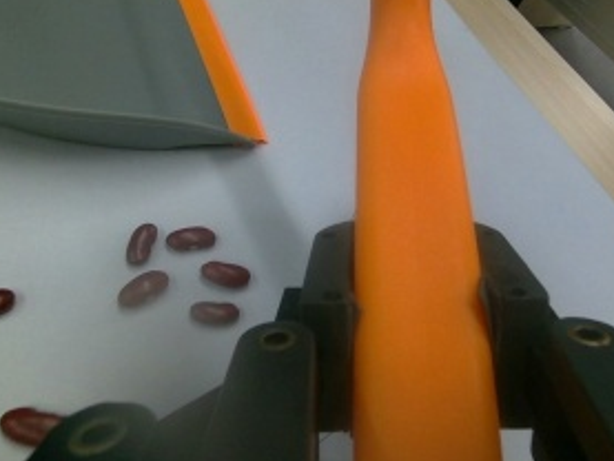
**How far is the orange handle at <415, 244> from me, looking through this camera, in centimeters?**
8.3 cm.

**Pixel <16, 320> — depth, in centimeters?**
15.1 cm.

**Is pixel <7, 320> in excess of 9.9 cm from the lens?**
Yep.

**From the camera, how far is pixel <522, 167>, in centimeters?**
23.2 cm.

**How far apart, point to point, are the orange handle at <415, 244> and pixel <413, 264>, in centimeters?**
0.4 cm.

**Tell me: pixel <468, 264> or pixel <606, 74>, which is nearer the camera?**
Pixel <468, 264>.

**How far away from the viewer does pixel <218, 242> sit, in centimeters?**
17.8 cm.

